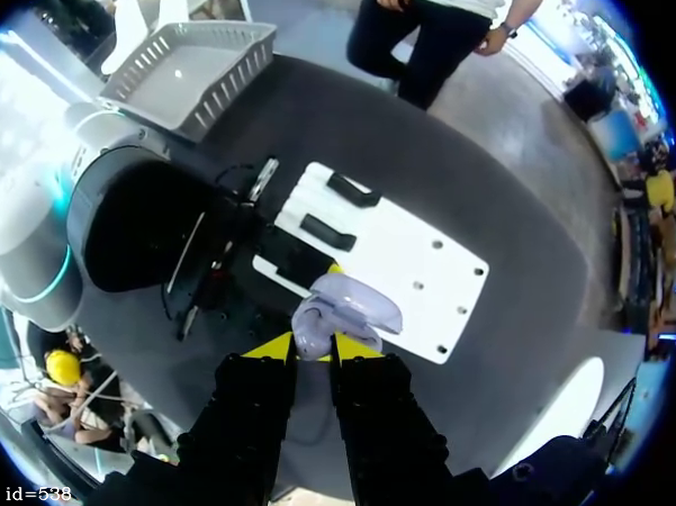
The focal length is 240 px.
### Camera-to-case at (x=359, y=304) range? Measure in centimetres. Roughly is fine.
11

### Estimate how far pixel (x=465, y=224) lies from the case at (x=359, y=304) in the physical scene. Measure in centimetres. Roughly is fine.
27

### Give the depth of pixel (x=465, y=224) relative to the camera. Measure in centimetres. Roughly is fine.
30

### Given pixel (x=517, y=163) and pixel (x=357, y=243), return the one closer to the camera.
pixel (x=357, y=243)

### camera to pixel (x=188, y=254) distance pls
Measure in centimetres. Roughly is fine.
11

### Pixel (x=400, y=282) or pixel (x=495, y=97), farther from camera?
pixel (x=495, y=97)

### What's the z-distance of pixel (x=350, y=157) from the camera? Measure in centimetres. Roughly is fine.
30

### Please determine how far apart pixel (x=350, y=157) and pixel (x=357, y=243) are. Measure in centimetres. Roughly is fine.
12

